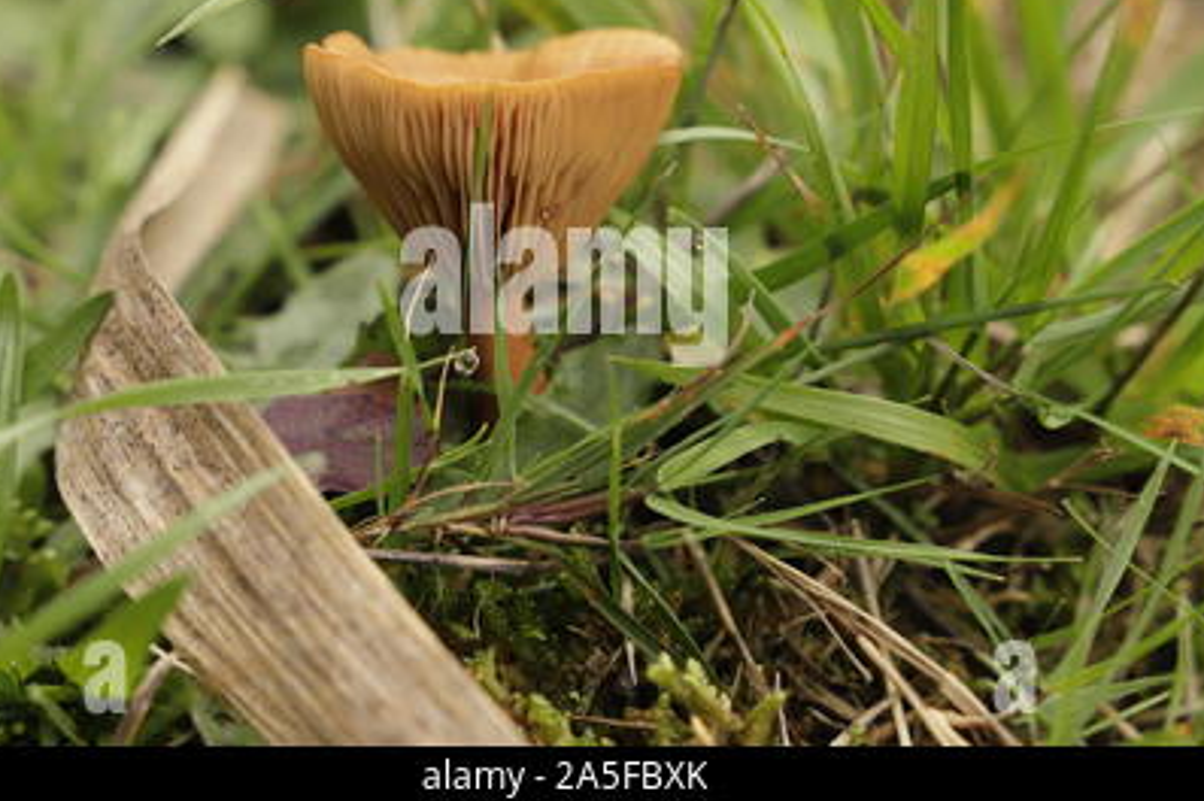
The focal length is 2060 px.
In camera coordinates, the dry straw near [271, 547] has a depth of 8 in.
